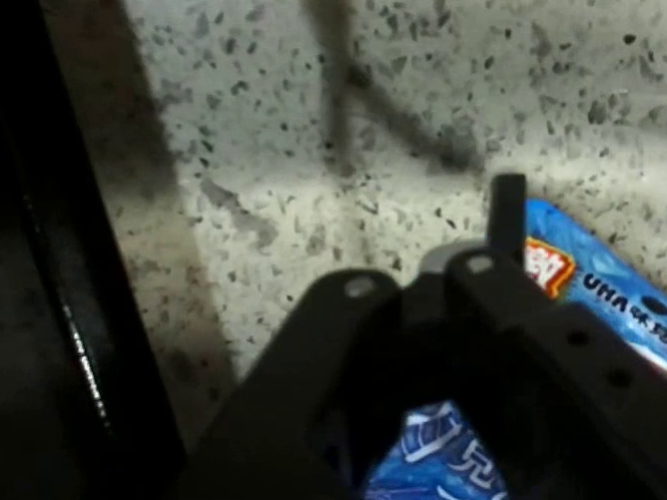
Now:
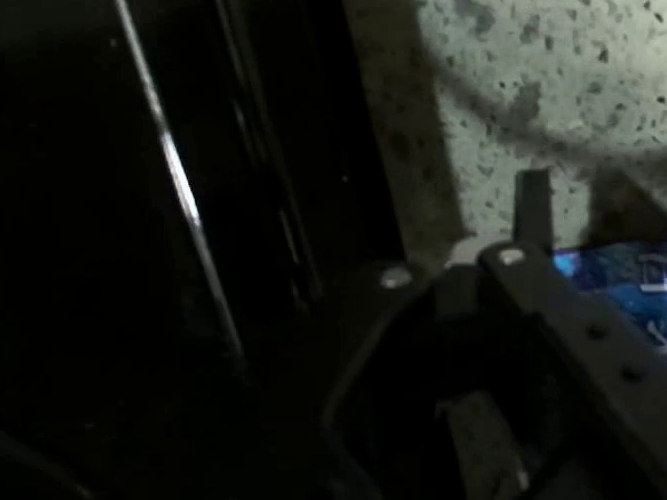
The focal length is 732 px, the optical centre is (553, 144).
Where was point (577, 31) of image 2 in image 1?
[365, 239]
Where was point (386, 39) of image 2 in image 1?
[160, 257]
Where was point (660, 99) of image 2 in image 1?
hidden
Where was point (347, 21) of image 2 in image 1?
[116, 241]
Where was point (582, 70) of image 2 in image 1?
hidden
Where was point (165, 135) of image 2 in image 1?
out of view
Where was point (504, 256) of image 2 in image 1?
on the gripper
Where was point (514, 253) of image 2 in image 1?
on the gripper
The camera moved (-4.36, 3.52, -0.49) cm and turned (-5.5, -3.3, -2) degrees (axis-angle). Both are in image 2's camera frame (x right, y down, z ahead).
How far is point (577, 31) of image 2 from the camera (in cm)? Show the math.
In image 1: (365, 239)
Lens distortion: small
With the camera's turn undone = (365, 239) rotated by (5.5, 3.3, 2) degrees = (409, 162)
Shift in x = 409 − 577 = -168 px
Pixels from centre = 409 − 553 = -144 px
Depth = (focal length × move right − pixels from centre × move ahead) / shift = (732 × (-4.36) − (-144) × (-0.49)) / (-168) = (-3191.52 − 70.56) / (-168) = -3262.08 / (-168) = 19.4 cm
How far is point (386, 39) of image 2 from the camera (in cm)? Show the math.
In image 1: (160, 257)
Lens distortion: small
With the camera's turn undone = (160, 257) rotated by (5.5, 3.3, 2) degrees = (214, 171)
Shift in x = 214 − 386 = -172 px
Pixels from centre = 214 − 553 = -339 px
Depth = (focal length × move right − pixels from centre × move ahead) / shift = (732 × (-4.36) − (-339) × (-0.49)) / (-172) = (-3191.52 − 166.11) / (-172) = -3357.63 / (-172) = 19.5 cm
